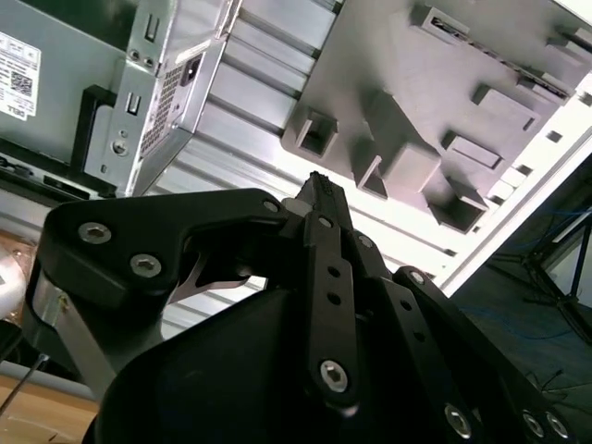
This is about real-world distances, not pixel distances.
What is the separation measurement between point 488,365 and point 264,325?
0.059 m

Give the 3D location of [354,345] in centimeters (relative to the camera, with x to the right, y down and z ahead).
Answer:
(1.2, 2.6, 7.5)

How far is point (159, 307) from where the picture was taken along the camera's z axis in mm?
76

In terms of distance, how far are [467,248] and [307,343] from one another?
0.408 meters

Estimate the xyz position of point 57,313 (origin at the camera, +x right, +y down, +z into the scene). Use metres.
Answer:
(-0.051, 0.020, 0.078)

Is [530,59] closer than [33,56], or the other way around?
[33,56]

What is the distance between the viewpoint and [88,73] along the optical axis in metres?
0.187

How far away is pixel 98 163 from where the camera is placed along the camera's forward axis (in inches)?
7.89

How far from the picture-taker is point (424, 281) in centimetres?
12.4

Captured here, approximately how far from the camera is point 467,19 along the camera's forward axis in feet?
0.979

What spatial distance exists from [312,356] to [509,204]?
400 mm

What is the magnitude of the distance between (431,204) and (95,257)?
36.5 cm

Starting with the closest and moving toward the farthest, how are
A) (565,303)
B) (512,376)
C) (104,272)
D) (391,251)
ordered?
(104,272), (512,376), (391,251), (565,303)

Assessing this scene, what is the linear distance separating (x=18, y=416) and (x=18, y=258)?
717 mm

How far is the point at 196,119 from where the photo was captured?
350 millimetres

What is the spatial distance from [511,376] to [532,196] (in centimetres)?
36.3

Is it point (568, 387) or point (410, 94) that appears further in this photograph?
point (568, 387)

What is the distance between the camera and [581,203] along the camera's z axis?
1.300 meters

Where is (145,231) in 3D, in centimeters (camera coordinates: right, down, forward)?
(-3.4, 0.3, 8.4)

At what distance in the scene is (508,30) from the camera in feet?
0.987

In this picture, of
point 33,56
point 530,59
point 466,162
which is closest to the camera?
point 33,56

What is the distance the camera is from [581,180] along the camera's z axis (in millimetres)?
1260
